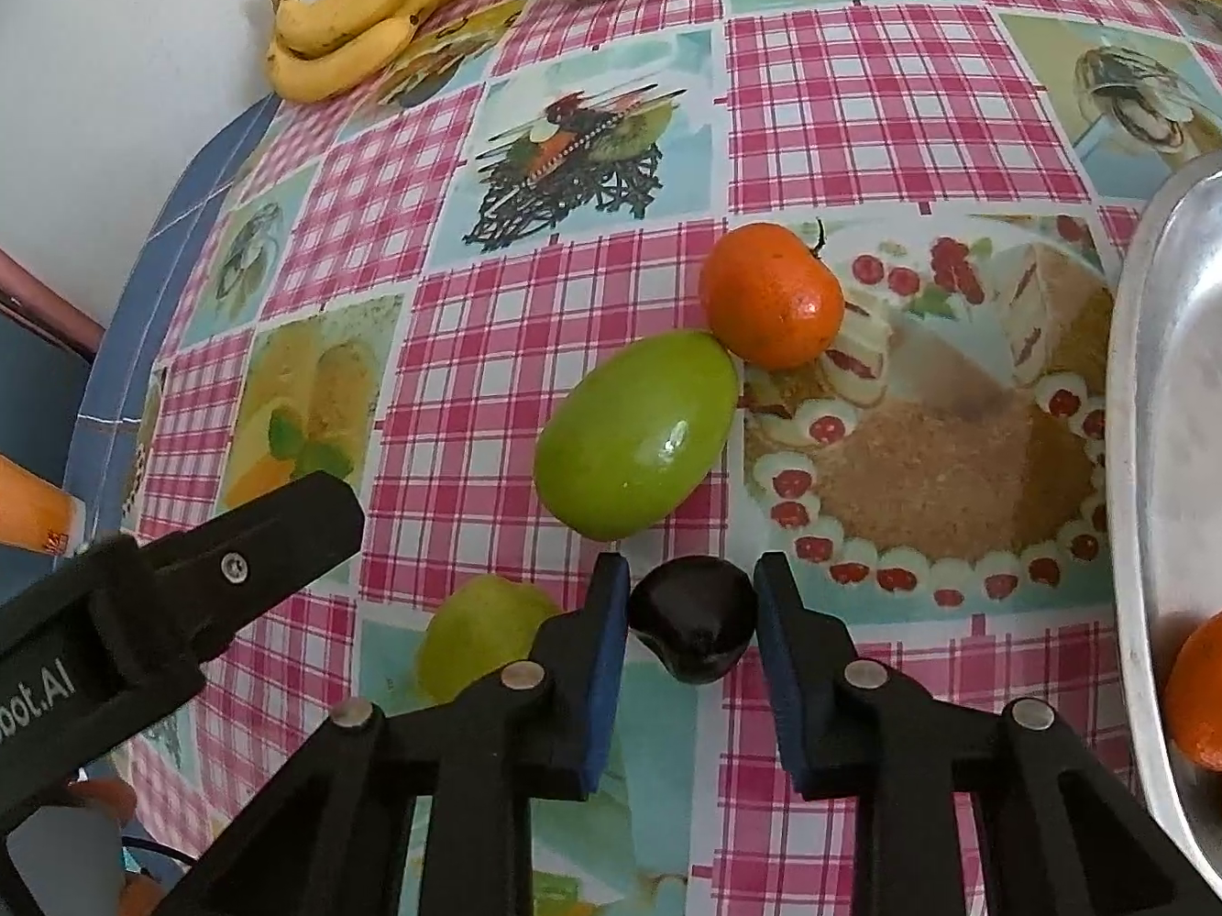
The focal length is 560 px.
Q: Looking at the picture, would you say the small dark plum is left or right of the round metal tray near (1138, 383)?
A: left
Q: Is the small dark plum narrow enough to be grasped by fingers that can open only to 60 mm? Reply YES or NO.
A: YES
Q: In the image, is the small dark plum down or up with respect to the round metal tray near (1138, 383)?
A: down
